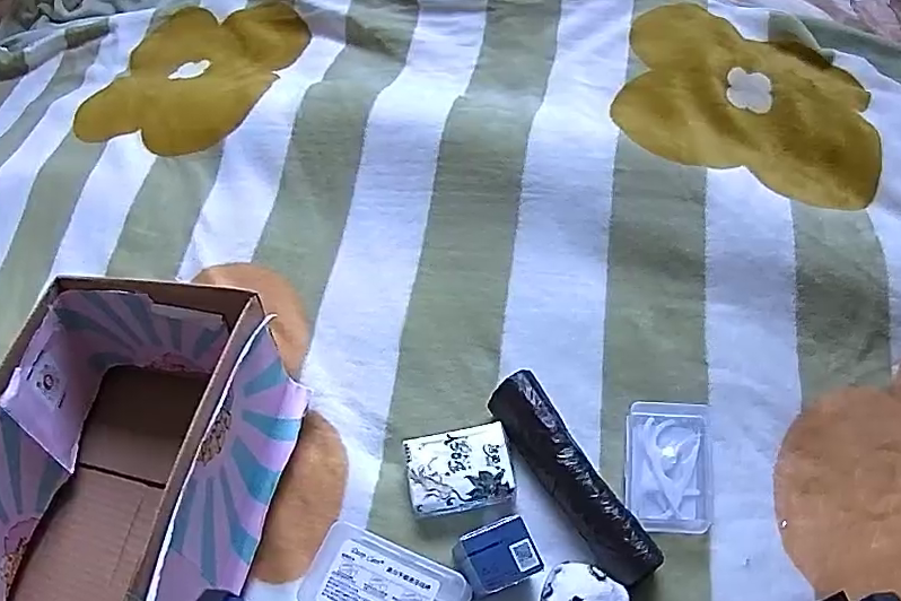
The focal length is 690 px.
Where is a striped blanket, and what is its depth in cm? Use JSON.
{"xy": [547, 198], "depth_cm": 50.3}
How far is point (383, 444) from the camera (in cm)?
43.3
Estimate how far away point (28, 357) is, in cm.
35.2
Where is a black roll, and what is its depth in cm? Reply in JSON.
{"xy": [575, 475], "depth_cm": 40.2}
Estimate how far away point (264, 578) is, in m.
0.381
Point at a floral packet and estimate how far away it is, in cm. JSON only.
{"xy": [462, 469], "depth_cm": 40.5}
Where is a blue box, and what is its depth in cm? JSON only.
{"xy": [498, 556], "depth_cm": 36.8}
